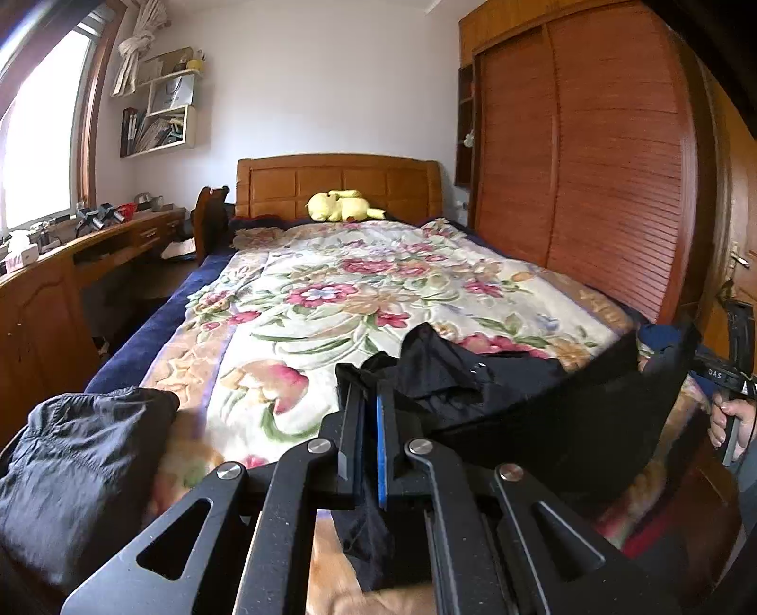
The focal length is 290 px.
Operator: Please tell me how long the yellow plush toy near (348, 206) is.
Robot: 38.3 centimetres.
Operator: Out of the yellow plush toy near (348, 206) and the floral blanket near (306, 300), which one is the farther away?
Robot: The yellow plush toy.
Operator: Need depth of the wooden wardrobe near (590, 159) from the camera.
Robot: 82.0 centimetres.
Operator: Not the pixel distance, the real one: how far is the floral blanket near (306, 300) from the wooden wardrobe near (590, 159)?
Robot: 125.2 centimetres.
